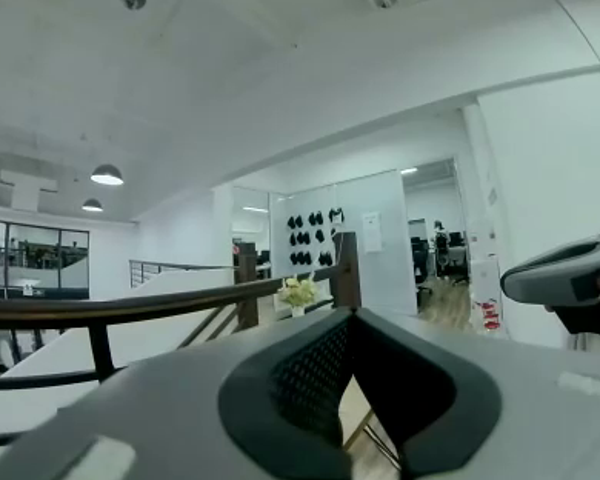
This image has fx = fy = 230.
Which is the closer of the two, pixel (397, 225) or pixel (243, 194)?

Pixel (397, 225)

Which is closer to where the photo was taken from, pixel (170, 346) or pixel (213, 248)?

Pixel (170, 346)

what is distance of pixel (196, 245) to the camera
[cm]

About 406 cm

Pixel (168, 93) further away than pixel (490, 297)?

Yes

